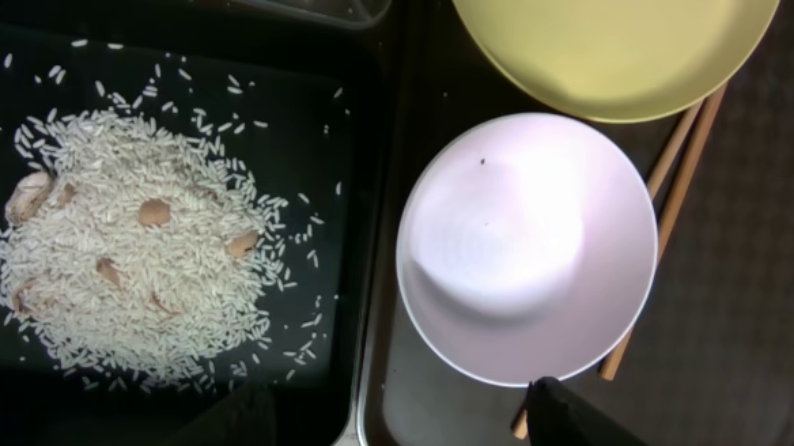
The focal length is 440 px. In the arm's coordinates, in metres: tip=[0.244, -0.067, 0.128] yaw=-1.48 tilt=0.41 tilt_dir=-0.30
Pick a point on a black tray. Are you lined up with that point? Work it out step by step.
Black tray: at (718, 389)
Spot straight below the gripper: (356, 296)
Error right in the image ~ 0.221 m
Error up in the image ~ -0.066 m
Image right, in the arm's axes = (cos(yaw), sin(yaw)) = (cos(-1.48), sin(-1.48)) = (0.091, -0.996)
Image up, in the arm's axes = (-sin(yaw), cos(yaw)) = (0.996, 0.091)
Move = error right * image right + error up * image up = 0.221 * (0.091, -0.996) + (-0.066) * (0.996, 0.091) = (-0.046, -0.226) m
Goal = tip + move = (0.244, -0.067) + (-0.046, -0.226) = (0.198, -0.293) m
Distance to move = sqrt((-0.046)**2 + (-0.226)**2) = 0.231 m
Lined up (within 0.02 m)? 0.231 >= 0.02, so no
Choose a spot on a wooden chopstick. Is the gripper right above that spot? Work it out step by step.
Wooden chopstick: at (700, 133)
Spot straight below the gripper: (356, 296)
Error right in the image ~ 0.192 m
Error up in the image ~ 0.085 m
Image right, in the arm's axes = (cos(yaw), sin(yaw)) = (cos(-1.48), sin(-1.48)) = (0.091, -0.996)
Image up, in the arm's axes = (-sin(yaw), cos(yaw)) = (0.996, 0.091)
Move = error right * image right + error up * image up = 0.192 * (0.091, -0.996) + 0.085 * (0.996, 0.091) = (0.102, -0.183) m
Goal = tip + move = (0.244, -0.067) + (0.102, -0.183) = (0.346, -0.250) m
Distance to move = sqrt(0.102**2 + (-0.183)**2) = 0.210 m
Lined up (within 0.02 m)? 0.210 >= 0.02, so no
